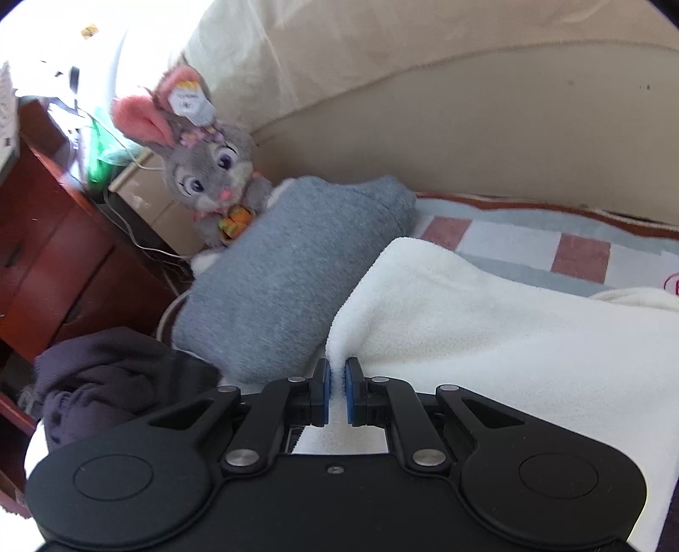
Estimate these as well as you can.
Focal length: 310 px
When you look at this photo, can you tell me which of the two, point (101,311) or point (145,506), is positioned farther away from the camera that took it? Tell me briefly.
Farther: point (101,311)
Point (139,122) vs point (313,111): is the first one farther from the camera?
No
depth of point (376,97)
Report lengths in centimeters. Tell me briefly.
About 41.7 cm from the camera.
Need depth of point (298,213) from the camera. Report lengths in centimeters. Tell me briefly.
Close to 43.8 cm.
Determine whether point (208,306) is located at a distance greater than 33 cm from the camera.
Yes
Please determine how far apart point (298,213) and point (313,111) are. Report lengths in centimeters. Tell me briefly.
25.0 cm
